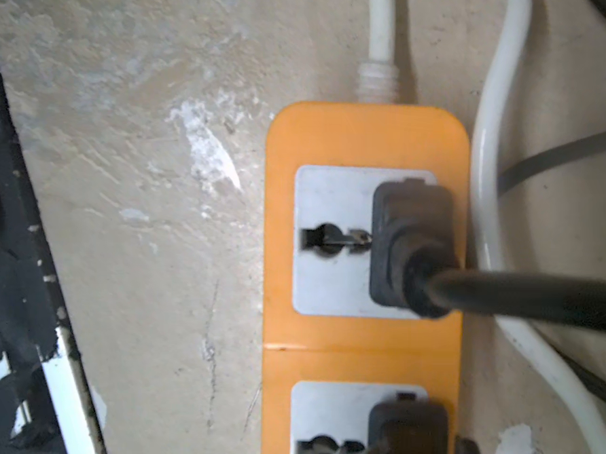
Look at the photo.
Measured from the camera, the farther of point (113, 285) and the orange power strip at (366, 129) is point (113, 285).
Point (344, 238) sits 109 mm from the camera.
The scene depth at point (70, 195) is 160 mm.
Straight-line distance, point (344, 238) to the orange power strip at (366, 129): 24 mm.
Between point (127, 302) and point (491, 107), the nearer to the camera turns out to be point (491, 107).
The distance from point (113, 285) to point (491, 107) is 124 mm.
Seen from the camera, point (405, 370) lies at a depth of 109 mm.
